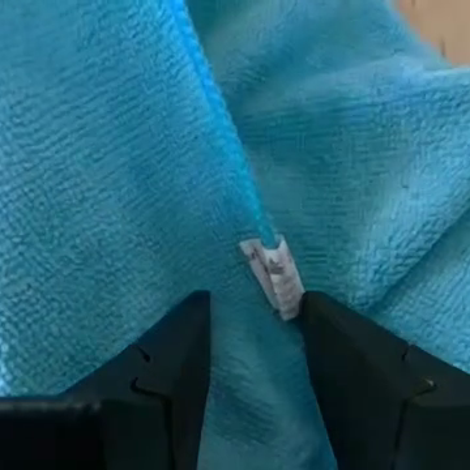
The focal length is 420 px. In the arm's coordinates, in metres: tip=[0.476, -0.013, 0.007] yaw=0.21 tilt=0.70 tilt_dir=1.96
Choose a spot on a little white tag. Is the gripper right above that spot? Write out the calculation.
Little white tag: at (272, 273)
Where the gripper would land: (263, 312)
Offset right in the picture ≈ 0.003 m
Offset up in the picture ≈ 0.009 m
Picture right, in the arm's axes = (cos(yaw), sin(yaw)) = (cos(0.21), sin(0.21)) = (0.978, 0.208)
Picture up, in the arm's axes = (-sin(yaw), cos(yaw)) = (-0.208, 0.978)
Move = offset right * picture right + offset up * picture up = 0.003 * (0.978, 0.208) + 0.009 * (-0.208, 0.978) = (0.001, 0.009) m
Goal = tip + move = (0.476, -0.013) + (0.001, 0.009) = (0.477, -0.004) m
Length of the move = sqrt(0.001^2 + 0.009^2) = 0.009 m
Lined up (within 0.02 m)? 0.009 < 0.02, so yes
